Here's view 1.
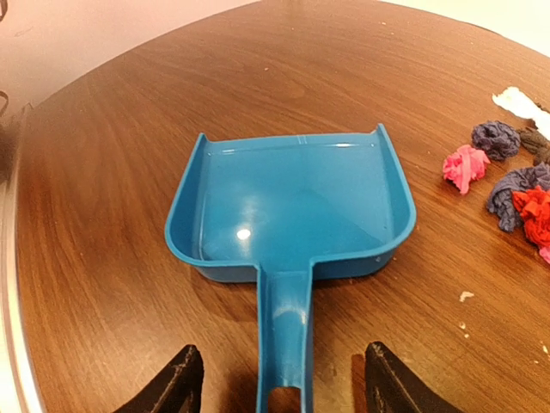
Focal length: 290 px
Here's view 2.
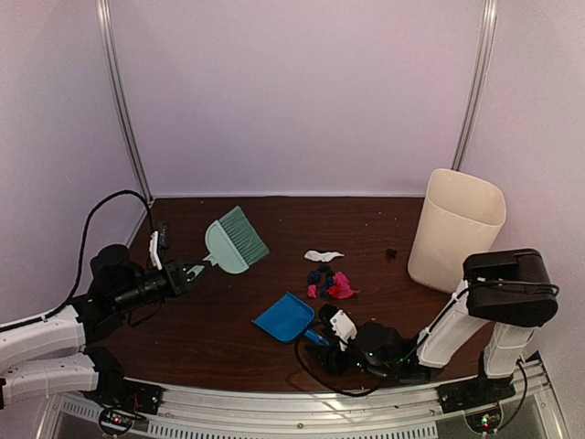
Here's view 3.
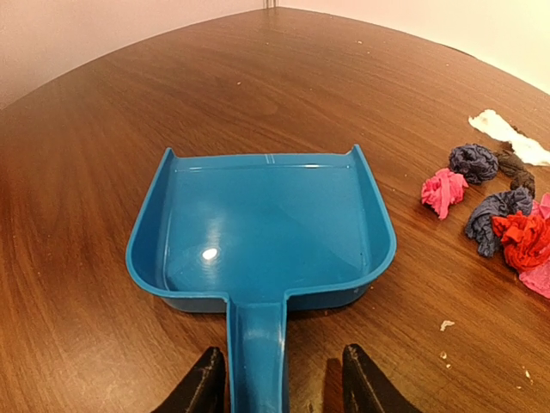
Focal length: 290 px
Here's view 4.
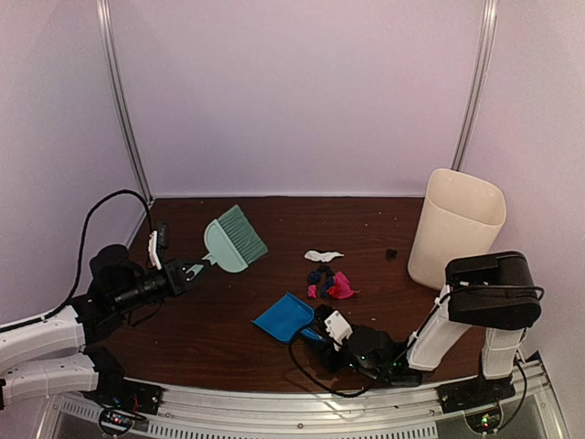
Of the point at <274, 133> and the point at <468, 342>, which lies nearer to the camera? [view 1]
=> point at <468, 342>
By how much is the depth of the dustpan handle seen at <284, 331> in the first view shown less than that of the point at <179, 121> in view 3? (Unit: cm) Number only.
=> 12.0
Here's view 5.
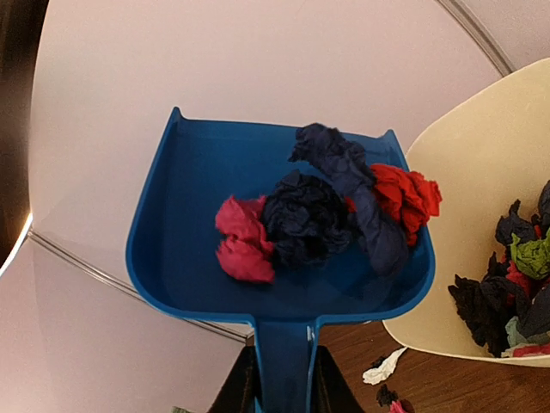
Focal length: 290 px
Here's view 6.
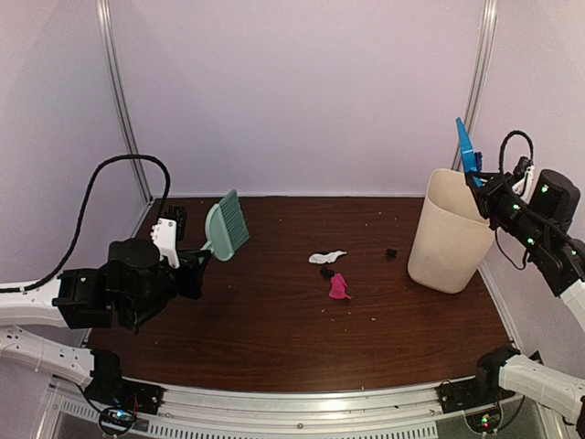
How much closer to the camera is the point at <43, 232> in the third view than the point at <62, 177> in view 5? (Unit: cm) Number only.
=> 54.1
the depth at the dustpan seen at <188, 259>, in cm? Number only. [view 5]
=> 11.5
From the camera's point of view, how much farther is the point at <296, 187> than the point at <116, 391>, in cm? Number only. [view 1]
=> 6.3
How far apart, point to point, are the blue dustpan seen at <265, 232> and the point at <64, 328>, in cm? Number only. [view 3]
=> 11.4
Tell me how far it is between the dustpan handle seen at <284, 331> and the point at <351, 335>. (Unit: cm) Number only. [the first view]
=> 2.8
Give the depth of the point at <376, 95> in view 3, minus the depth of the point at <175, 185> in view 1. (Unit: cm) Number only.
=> 7.2
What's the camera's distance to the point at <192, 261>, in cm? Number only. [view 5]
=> 11.4
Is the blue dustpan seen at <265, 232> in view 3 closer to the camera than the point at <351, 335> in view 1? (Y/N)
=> N.
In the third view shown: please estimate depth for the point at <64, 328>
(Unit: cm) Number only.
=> 10.7
